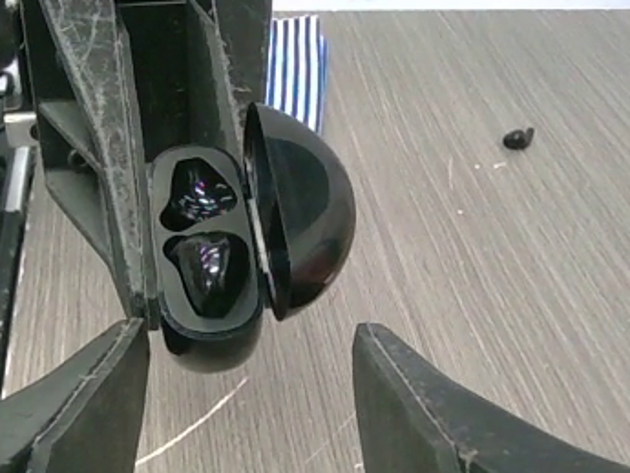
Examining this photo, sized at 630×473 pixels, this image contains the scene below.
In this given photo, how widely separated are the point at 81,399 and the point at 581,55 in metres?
0.664

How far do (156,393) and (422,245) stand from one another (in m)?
0.197

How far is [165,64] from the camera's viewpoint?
0.669 ft

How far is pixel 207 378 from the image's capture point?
0.374 metres

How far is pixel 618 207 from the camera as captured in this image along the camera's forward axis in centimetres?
51.6

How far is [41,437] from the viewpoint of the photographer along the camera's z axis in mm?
83

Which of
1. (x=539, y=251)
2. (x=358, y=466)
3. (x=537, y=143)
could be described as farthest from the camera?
(x=537, y=143)

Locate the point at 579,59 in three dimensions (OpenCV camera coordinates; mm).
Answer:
(237, -159, 666)

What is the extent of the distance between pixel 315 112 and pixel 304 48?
0.085 metres

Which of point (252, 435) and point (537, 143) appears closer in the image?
point (252, 435)

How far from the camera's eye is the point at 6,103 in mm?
501

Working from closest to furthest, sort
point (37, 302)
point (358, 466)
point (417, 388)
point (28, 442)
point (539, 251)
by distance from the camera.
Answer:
point (28, 442) < point (417, 388) < point (358, 466) < point (37, 302) < point (539, 251)

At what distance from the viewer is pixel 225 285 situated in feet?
0.433

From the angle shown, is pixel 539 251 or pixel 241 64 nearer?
pixel 241 64

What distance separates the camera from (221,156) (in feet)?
0.504

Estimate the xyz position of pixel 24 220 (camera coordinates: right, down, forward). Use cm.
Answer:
(-18.6, -1.1, 44.5)

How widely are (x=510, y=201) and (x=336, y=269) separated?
39.6cm

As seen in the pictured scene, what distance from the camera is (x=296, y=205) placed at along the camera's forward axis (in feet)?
0.428

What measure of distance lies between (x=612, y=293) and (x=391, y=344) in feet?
1.203

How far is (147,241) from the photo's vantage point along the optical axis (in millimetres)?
151

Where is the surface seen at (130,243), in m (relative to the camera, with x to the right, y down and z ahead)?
(-0.040, 0.002, 0.153)

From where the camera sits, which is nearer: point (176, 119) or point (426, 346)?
point (176, 119)
